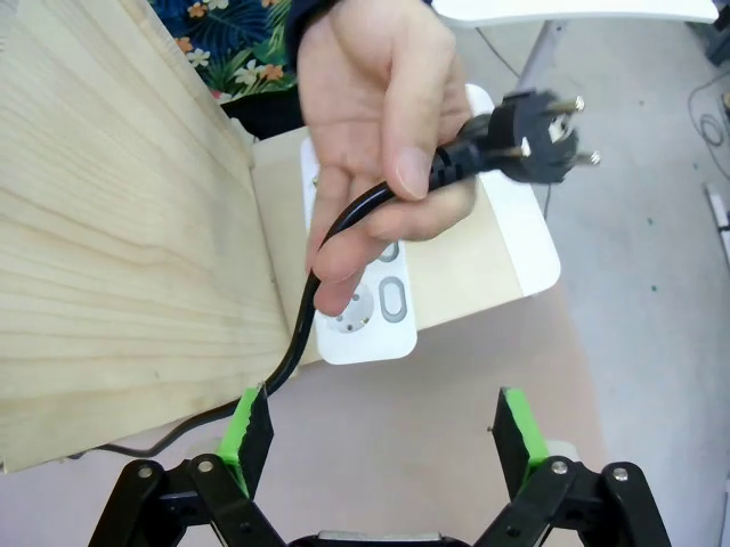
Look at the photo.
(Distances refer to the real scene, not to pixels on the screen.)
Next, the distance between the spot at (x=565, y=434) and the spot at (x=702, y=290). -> About 55.3 in
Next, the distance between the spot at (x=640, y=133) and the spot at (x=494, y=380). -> About 60.8 in
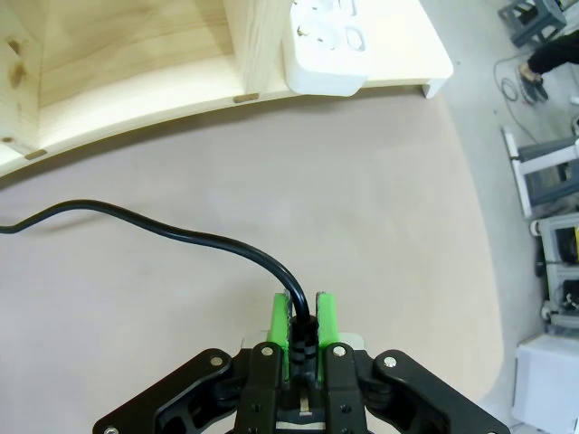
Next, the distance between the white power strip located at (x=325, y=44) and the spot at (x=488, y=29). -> About 89.7 in
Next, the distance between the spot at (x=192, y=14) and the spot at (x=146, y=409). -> About 11.7 in
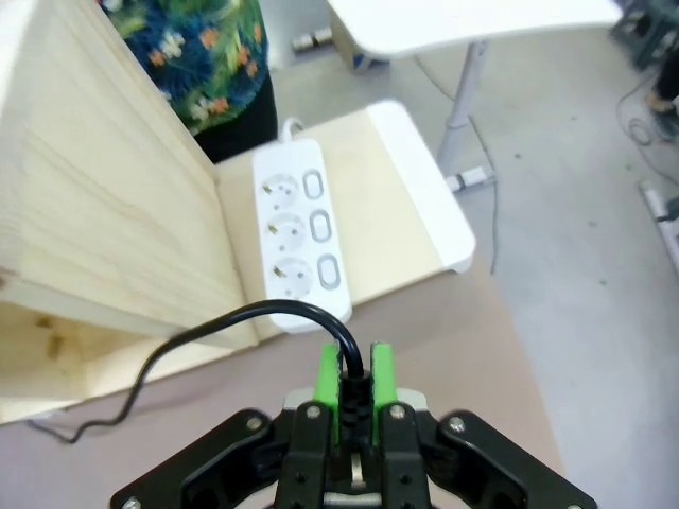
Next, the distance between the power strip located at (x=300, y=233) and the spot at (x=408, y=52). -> About 15.0 in
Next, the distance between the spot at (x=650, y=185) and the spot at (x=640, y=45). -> About 39.5 in
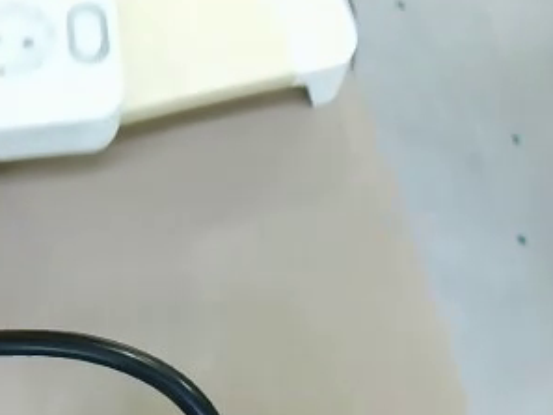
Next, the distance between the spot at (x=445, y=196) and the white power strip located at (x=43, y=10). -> About 50.4 in
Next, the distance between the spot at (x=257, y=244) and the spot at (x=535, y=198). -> About 52.1 in
